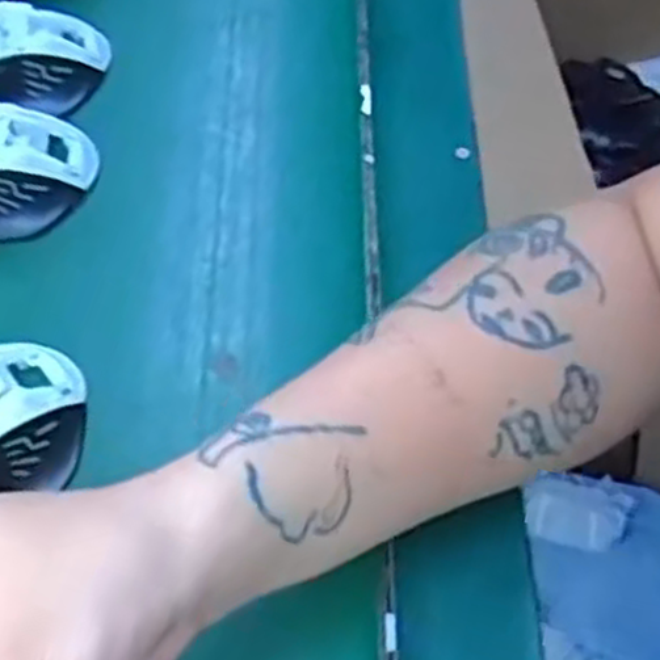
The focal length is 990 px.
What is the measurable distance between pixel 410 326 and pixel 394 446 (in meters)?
0.047

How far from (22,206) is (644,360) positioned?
27.6 cm

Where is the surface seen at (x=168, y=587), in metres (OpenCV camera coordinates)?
(-0.043, 0.068, 0.263)

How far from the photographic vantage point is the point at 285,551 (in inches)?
11.61

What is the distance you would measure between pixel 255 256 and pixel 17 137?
5.03 inches

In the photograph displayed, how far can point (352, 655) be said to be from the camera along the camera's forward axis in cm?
36.7

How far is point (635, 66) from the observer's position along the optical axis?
0.860 meters

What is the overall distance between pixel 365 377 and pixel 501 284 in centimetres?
6.1

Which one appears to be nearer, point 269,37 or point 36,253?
point 36,253

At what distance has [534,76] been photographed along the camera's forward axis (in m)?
0.863

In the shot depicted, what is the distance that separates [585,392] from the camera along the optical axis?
0.344 m

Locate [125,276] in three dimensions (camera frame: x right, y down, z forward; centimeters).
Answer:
(-9.4, -2.5, 44.5)

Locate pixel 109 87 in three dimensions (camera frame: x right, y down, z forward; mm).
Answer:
(-116, -128, 505)

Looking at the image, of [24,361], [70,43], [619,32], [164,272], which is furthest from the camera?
[619,32]

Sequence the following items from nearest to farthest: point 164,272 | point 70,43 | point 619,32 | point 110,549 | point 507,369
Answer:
point 110,549 → point 507,369 → point 164,272 → point 70,43 → point 619,32

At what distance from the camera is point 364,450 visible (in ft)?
1.003

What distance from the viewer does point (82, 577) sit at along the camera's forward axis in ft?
0.814

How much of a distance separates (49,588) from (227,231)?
0.240 m

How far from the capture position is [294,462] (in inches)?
11.50

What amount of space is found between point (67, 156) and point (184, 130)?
0.208 ft

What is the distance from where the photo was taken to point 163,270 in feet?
1.462

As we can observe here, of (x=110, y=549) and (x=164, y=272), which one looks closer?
(x=110, y=549)

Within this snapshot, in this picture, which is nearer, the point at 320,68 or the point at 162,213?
the point at 162,213
